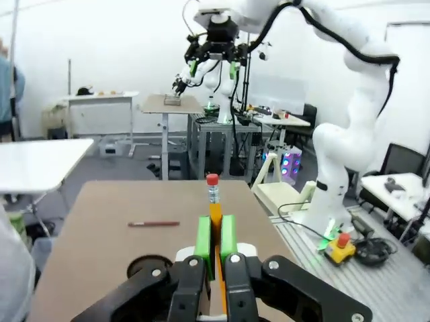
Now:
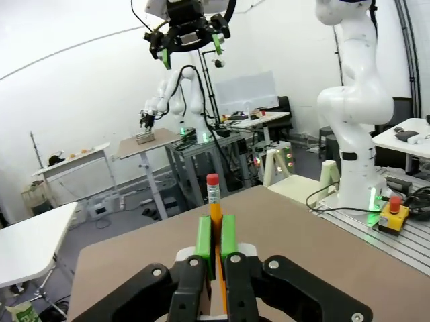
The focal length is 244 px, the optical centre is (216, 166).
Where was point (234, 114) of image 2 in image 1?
[260, 107]
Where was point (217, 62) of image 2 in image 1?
[262, 54]
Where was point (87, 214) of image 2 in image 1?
[97, 150]
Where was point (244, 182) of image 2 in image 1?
[247, 171]
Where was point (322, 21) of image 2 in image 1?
[348, 66]
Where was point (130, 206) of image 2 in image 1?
[138, 156]
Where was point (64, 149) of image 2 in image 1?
[95, 85]
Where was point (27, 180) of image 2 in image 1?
[52, 101]
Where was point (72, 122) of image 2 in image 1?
[110, 62]
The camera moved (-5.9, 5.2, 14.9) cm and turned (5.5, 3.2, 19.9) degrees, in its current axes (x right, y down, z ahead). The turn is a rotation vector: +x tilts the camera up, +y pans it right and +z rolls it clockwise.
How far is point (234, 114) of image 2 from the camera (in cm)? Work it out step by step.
Same point in image 1: (260, 107)
Lens distortion: small
Without the rotation = (260, 107) rotated by (-5.5, -3.2, -19.9) degrees = (227, 122)
Parallax in y = 122 − 114 = 8 px, too small to triangulate
Depth by eye ≈ 271.7 cm
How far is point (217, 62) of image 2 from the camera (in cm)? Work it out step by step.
Same point in image 1: (262, 54)
Lens distortion: too large to triangulate
Depth by eye ≈ 261.6 cm
